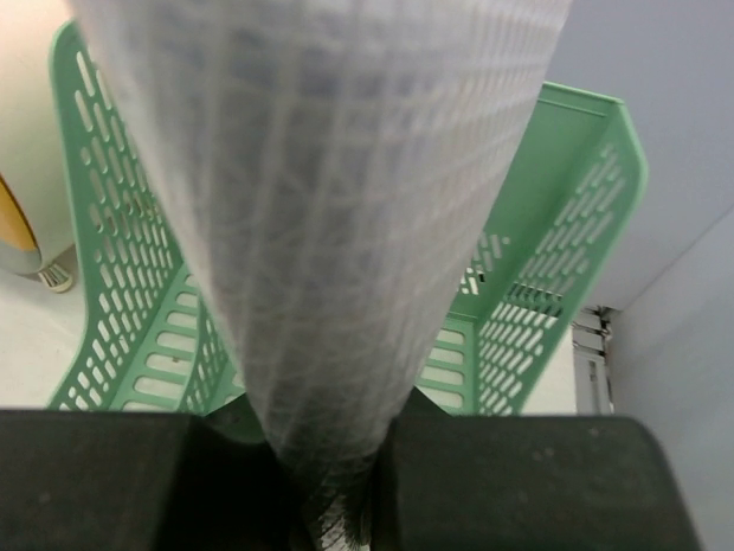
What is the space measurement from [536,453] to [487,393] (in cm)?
40.7

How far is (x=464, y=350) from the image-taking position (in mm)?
469

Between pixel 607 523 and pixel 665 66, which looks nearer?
pixel 607 523

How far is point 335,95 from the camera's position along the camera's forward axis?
3.9cm

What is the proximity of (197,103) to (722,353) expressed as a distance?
0.486 metres

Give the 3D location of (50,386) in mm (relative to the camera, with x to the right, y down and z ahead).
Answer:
(-272, 96, 391)

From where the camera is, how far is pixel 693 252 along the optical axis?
0.470m

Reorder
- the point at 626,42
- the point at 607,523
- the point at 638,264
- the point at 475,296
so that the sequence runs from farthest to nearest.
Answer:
1. the point at 638,264
2. the point at 475,296
3. the point at 626,42
4. the point at 607,523

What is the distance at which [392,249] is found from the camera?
1.97 inches

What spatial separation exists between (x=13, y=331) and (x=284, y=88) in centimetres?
49.7

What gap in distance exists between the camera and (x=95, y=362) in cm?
34.7

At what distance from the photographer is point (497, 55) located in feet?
0.168

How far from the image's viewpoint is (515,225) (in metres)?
0.378

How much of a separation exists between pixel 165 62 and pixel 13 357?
47.8 cm

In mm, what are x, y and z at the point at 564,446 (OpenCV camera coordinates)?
(14, 12, 32)

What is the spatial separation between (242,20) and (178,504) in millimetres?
39

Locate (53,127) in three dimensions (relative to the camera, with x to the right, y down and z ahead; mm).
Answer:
(-224, -106, 329)

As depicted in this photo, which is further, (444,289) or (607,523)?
(444,289)

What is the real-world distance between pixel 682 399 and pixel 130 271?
19.67 inches

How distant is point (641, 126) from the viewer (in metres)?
0.398

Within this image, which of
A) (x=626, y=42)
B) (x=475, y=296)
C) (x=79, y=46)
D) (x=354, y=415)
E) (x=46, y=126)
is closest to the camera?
(x=354, y=415)

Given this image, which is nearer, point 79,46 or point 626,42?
point 79,46

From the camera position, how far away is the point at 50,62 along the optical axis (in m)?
0.237
